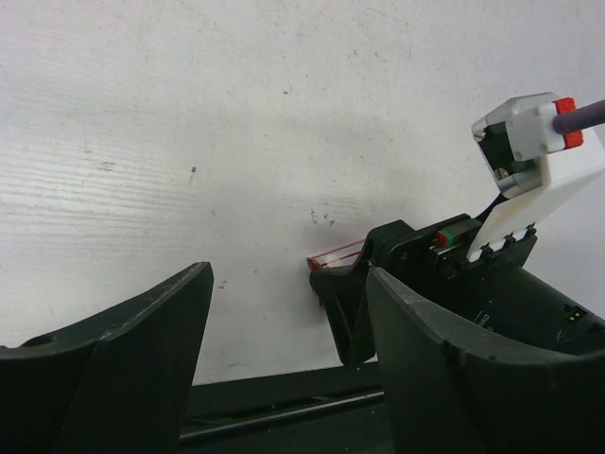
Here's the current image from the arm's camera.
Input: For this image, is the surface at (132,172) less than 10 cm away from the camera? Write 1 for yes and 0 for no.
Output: 0
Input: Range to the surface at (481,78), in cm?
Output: 40.7 cm.
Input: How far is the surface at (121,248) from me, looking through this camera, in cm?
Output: 22.6 cm.
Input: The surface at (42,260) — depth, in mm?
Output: 207 mm.
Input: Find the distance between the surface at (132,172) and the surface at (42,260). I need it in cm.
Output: 7.1 cm.
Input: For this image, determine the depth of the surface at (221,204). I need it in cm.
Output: 25.8 cm.
